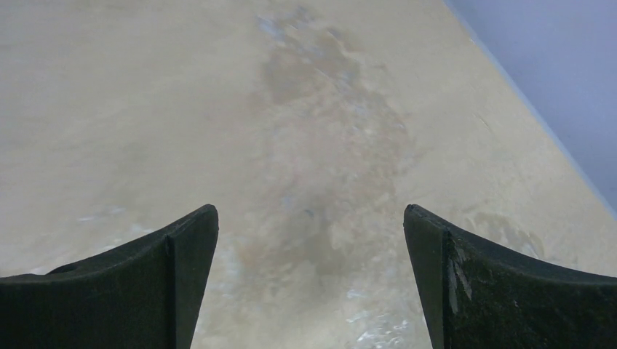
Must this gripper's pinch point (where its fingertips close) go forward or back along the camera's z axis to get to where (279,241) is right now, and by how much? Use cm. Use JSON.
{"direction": "forward", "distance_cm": 6.1}

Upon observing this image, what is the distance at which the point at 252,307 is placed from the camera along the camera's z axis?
19.8 centimetres

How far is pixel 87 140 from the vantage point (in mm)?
208

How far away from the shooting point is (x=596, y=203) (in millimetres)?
255

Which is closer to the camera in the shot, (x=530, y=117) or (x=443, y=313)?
(x=443, y=313)

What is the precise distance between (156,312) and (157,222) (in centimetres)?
12.4

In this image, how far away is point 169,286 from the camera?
99 mm

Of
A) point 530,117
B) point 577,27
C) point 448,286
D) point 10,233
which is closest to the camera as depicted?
point 448,286

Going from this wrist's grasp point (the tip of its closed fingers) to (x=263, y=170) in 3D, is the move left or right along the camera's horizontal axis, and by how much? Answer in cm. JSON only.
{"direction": "left", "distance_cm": 3.4}

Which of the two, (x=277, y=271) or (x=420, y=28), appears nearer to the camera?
(x=277, y=271)

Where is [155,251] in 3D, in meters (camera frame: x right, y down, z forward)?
(-0.046, 0.021, 0.091)

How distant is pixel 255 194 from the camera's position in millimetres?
216

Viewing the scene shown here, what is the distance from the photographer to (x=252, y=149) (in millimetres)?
223

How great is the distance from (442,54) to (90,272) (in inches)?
11.25

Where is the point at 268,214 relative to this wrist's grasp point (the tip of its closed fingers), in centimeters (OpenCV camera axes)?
(-2.9, 0.8, 6.4)

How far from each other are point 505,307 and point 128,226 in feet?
0.675

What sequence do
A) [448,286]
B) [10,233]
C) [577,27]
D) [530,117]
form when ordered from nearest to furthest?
1. [448,286]
2. [10,233]
3. [577,27]
4. [530,117]

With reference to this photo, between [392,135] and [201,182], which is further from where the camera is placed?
[392,135]

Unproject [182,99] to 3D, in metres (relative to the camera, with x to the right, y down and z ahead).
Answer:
(-0.094, -0.058, 0.224)

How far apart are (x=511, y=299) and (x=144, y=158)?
0.216 metres

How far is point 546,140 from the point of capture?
10.36 inches

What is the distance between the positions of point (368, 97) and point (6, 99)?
9.82 inches

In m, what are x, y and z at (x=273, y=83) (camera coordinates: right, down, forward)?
(-0.031, -0.072, 0.238)

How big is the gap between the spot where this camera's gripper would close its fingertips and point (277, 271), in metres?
0.075

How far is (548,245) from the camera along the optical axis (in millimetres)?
239

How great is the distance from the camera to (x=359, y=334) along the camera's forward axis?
0.203 meters

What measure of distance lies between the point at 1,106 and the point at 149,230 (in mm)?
129
